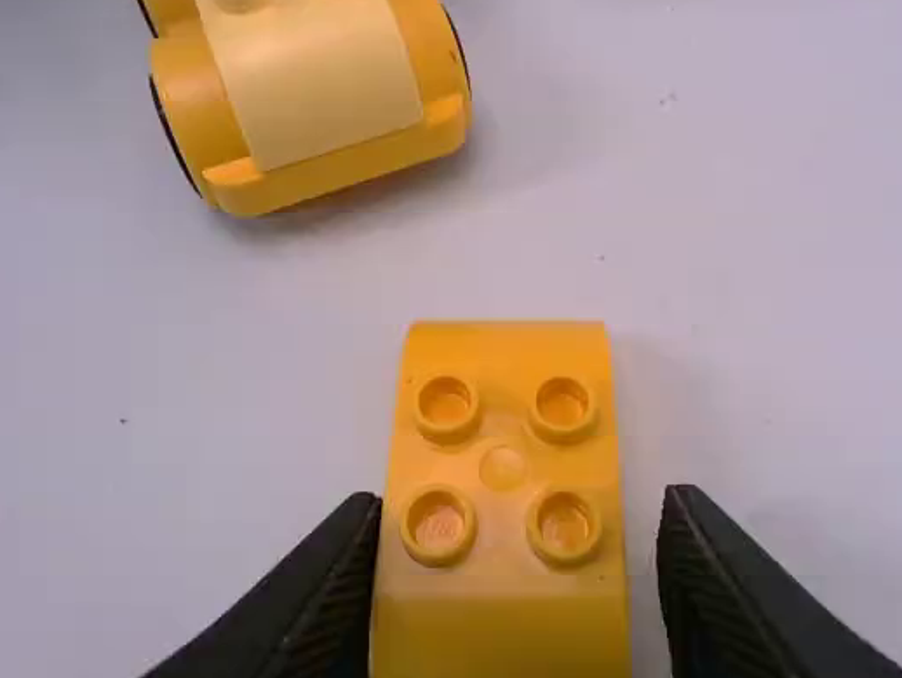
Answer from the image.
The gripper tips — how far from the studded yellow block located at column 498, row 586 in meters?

roughly 0.012m

